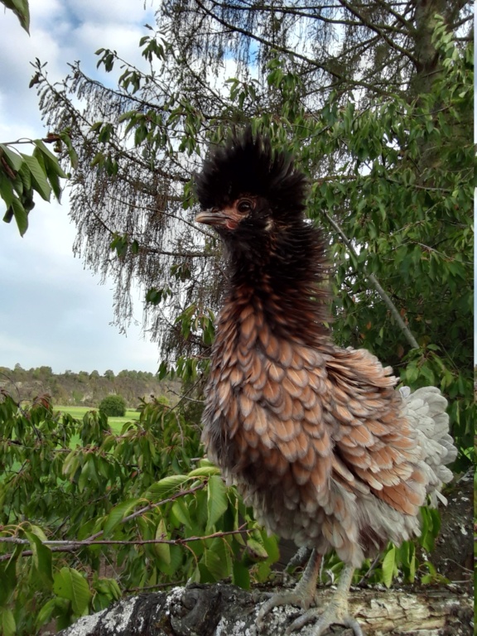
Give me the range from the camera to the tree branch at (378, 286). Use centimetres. It's roughly 129.5 centimetres from the lens.
